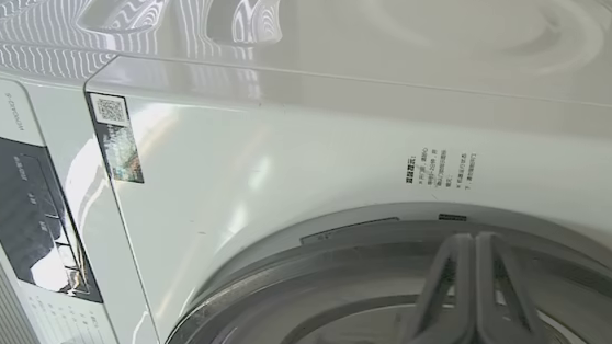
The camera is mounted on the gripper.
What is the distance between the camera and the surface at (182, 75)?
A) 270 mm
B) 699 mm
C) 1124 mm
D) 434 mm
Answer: D)
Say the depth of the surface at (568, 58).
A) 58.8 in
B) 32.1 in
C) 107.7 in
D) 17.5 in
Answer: D)
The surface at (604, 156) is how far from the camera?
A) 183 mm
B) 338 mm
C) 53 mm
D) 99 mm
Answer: B)
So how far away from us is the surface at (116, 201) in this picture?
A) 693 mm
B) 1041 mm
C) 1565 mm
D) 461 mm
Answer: D)
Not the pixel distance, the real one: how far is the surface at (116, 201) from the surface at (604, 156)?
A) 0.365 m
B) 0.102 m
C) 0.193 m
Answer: A)
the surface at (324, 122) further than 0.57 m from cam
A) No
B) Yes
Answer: A)
